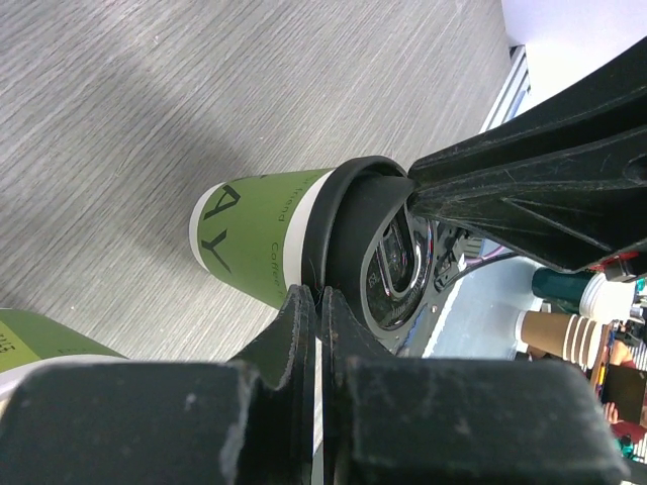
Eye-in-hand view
Find any cup and give the pixel. Answer in JSON.
=> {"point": [258, 237]}
Need depth of the spot at (253,137) from the camera. Answer in inches. Answer in JSON.
=> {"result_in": 10.0}
Give me the range from the camera to the spot at (36,216). Answer in inches. Answer in JSON.
=> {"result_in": 6.8}
